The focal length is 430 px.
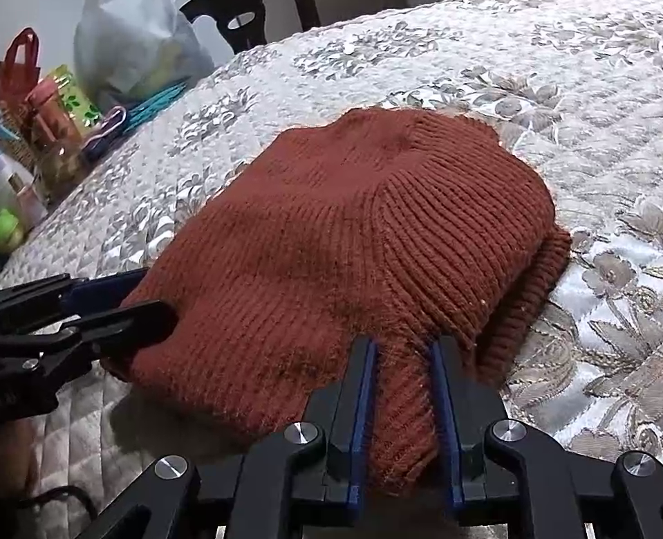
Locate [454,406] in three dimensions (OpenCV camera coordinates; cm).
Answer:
(2.6, 3.0, 8.6)

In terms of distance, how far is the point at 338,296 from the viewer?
145mm

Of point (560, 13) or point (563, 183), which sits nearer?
point (563, 183)

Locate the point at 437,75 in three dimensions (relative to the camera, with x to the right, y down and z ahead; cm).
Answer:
(9.2, -17.6, 34.8)

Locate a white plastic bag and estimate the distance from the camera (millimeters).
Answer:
(134, 41), 815 millimeters

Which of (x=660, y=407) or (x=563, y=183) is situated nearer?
(x=660, y=407)

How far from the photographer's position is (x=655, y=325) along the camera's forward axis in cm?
12.1

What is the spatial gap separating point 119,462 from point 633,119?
13.76 inches

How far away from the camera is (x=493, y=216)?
5.73 inches

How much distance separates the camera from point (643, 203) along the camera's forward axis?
160 millimetres

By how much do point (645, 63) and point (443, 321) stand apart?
1.015 ft

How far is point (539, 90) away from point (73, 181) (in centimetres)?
69.9

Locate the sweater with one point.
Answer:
(348, 249)

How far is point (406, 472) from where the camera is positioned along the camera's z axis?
0.104m

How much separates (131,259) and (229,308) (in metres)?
0.199

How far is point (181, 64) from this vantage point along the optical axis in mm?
889

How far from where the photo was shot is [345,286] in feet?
0.476

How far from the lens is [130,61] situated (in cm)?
83.9

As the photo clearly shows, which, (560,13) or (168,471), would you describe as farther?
(560,13)
